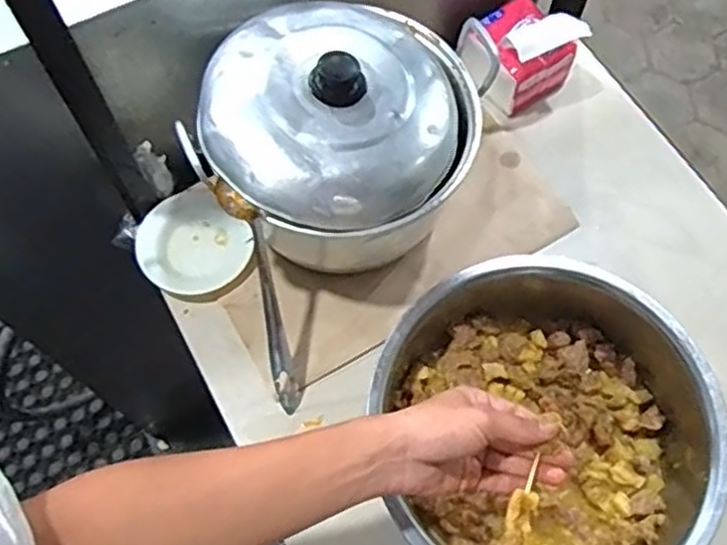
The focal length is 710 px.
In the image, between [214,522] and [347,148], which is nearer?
[214,522]

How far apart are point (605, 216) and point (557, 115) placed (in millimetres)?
142

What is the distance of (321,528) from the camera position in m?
0.652

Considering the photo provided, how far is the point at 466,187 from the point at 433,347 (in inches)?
8.43

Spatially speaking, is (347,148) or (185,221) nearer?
(347,148)

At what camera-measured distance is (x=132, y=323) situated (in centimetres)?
107.8

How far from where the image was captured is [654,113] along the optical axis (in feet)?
6.468

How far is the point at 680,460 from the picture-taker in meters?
0.626

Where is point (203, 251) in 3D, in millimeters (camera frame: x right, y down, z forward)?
(-173, -23, 771)

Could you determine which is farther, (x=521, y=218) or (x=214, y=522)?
(x=521, y=218)

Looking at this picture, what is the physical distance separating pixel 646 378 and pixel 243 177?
42.3 cm

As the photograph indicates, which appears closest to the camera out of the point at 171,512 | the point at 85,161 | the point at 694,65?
the point at 171,512

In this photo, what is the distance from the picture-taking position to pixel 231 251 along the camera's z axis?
769mm

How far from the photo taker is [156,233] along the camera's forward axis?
77.1 cm

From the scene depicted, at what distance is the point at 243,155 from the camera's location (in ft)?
2.052

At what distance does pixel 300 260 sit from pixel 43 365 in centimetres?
110.0

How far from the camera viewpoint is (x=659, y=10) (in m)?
2.167

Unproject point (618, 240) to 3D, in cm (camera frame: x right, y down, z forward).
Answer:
(28.5, -3.6, 78.9)

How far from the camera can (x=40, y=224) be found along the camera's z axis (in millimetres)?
835

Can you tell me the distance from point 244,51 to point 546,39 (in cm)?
33.6

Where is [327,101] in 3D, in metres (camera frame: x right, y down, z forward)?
(-0.031, -0.149, 0.626)

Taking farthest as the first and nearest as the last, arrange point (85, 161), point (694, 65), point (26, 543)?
point (694, 65), point (85, 161), point (26, 543)

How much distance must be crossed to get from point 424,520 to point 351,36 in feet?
1.455
